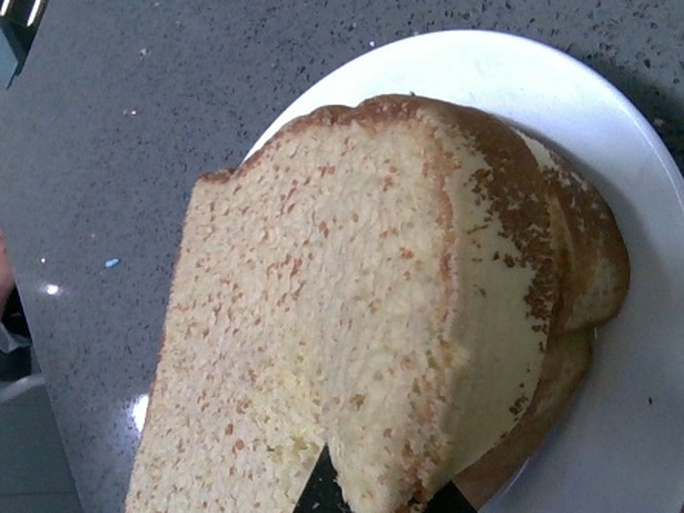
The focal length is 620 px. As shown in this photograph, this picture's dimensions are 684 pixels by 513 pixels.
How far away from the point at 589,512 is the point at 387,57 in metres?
0.15

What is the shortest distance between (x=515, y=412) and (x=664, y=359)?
7.3 cm

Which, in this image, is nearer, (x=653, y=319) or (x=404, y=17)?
(x=653, y=319)

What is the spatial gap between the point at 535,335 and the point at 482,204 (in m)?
0.02

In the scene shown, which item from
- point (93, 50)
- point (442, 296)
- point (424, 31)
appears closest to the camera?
point (442, 296)

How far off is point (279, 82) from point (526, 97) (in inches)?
6.24

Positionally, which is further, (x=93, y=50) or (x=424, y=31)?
(x=93, y=50)

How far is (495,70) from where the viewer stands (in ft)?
0.58

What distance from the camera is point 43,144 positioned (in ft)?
1.79

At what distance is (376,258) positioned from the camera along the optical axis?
0.294 ft

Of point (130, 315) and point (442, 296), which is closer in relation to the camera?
point (442, 296)

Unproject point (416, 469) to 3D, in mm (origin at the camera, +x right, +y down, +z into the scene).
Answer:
(9, 26, 74)

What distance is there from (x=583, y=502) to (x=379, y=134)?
10.1 cm

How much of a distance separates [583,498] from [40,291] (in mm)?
451

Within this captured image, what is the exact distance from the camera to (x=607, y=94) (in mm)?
150

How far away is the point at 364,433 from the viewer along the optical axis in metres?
0.08

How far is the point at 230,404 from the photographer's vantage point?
5.31 inches

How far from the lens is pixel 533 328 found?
0.263 ft

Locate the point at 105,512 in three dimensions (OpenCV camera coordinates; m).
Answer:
(-0.137, 0.148, 0.336)

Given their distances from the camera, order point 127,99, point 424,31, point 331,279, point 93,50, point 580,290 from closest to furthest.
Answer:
1. point 331,279
2. point 580,290
3. point 424,31
4. point 127,99
5. point 93,50

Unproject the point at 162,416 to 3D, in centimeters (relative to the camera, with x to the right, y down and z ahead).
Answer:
(-4.9, 4.4, 16.4)

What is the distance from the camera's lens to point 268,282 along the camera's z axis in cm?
13.3

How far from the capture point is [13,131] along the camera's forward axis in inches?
24.25
